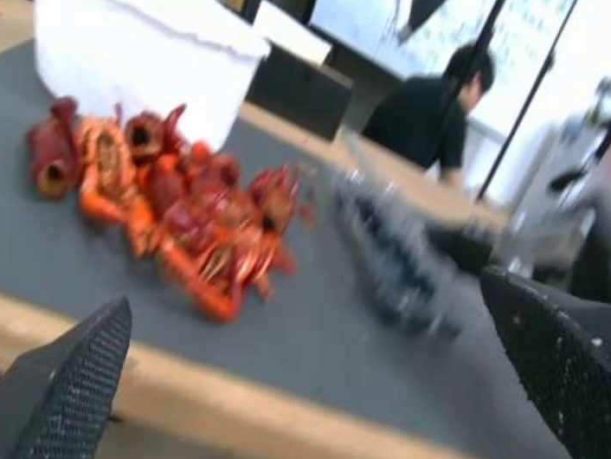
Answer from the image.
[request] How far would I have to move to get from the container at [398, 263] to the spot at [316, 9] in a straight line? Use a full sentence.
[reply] The vector from the container at [398, 263] to the spot at [316, 9] has a length of 90.7 in.
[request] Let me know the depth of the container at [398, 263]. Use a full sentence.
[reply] By my estimate, the container at [398, 263] is 14.6 in from the camera.
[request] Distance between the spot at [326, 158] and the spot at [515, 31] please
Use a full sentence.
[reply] The direct distance between the spot at [326, 158] and the spot at [515, 31] works out to 96.1 in.
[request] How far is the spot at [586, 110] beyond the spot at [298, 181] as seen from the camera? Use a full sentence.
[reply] The difference in camera distance, the spot at [586, 110] minus the spot at [298, 181], is 95.0 in.
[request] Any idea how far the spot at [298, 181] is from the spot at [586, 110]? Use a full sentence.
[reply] A straight line from the spot at [298, 181] to the spot at [586, 110] would be 120.8 in long.
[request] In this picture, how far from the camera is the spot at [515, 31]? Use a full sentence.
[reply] Relative to the camera, the spot at [515, 31] sits at a depth of 103.0 in.
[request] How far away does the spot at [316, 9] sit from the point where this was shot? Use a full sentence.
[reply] The distance from the camera to the spot at [316, 9] comes out to 97.0 in.
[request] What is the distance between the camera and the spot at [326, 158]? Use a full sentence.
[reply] Relative to the camera, the spot at [326, 158] sits at a depth of 25.1 in.
